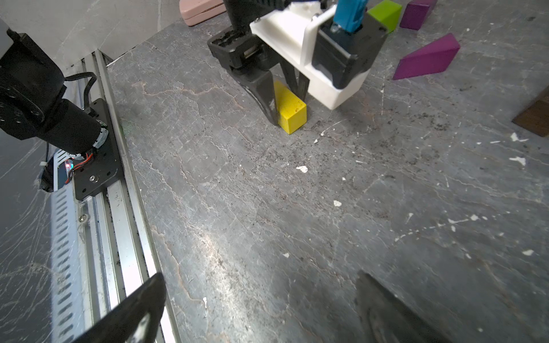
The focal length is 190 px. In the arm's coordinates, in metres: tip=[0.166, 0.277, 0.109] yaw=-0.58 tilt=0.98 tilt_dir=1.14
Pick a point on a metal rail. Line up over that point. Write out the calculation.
Metal rail: pixel (98, 207)
Spot straight below the gripper: (287, 282)
Gap right in the picture ≈ -0.260 m
Gap up in the picture ≈ 0.082 m
Picture right, in the arm's axes = (cos(yaw), sin(yaw)) = (cos(-0.58), sin(-0.58)) = (0.836, -0.548)
Picture up, in the arm's axes = (-sin(yaw), cos(yaw)) = (0.548, 0.836)
Move = gap right × picture right + gap up × picture up = -0.260 × (0.836, -0.548) + 0.082 × (0.548, 0.836) = (-0.172, 0.211) m
Goal = tip + move = (0.166, 0.277) + (-0.172, 0.211) = (-0.006, 0.488) m
Distance to move = √((-0.172)² + 0.211²) = 0.272 m
Lined up to begin with (within 0.02 m)? 0.272 ≥ 0.02, so no
